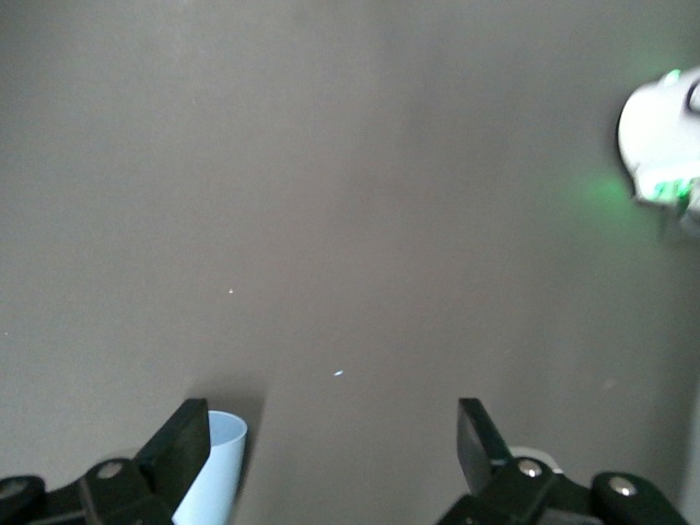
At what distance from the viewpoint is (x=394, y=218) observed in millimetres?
499

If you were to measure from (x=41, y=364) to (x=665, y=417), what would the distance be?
0.790 metres

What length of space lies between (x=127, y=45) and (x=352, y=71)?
0.778ft

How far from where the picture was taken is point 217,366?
0.444 meters

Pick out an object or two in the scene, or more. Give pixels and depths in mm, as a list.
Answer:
- cup (213, 471): 397 mm

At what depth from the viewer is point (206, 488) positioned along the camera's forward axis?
0.398m

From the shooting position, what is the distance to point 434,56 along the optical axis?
51.8cm

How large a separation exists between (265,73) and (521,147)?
0.332m

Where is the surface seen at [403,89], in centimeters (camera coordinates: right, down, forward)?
(6.0, -21.0, 50.5)

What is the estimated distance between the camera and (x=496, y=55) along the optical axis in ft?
1.776

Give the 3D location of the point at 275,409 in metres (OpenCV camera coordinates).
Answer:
(-0.085, 0.158, 0.459)

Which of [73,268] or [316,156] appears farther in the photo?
[316,156]

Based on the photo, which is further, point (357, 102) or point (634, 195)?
point (634, 195)

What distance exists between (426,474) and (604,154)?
490mm

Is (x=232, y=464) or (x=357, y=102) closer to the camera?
(x=232, y=464)

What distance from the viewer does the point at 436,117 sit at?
51.7 centimetres

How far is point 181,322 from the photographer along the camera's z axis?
0.435 m

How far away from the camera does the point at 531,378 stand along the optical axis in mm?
547
